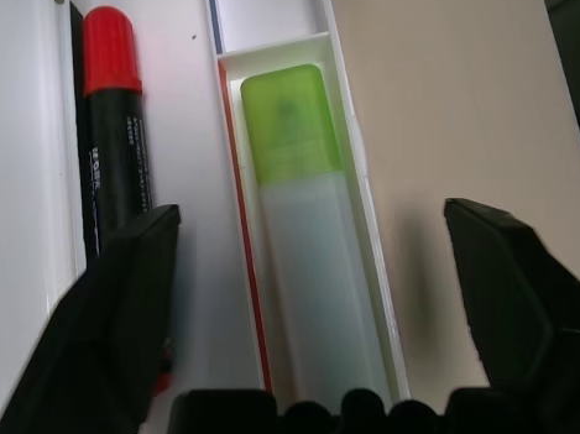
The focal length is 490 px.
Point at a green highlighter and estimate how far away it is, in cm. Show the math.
Pixel: (307, 212)
Edges: (269, 247), (355, 230)
Apparent size = √((355 − 269)² + (247 − 230)²) = 88 px
True size ≈ 2.7 cm
Distance from the camera = focal length × true size / apparent size = 490 × 2.7 / 88 = 15.0 cm
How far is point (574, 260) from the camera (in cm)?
14.8
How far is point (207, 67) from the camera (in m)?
0.168
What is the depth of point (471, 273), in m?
0.111
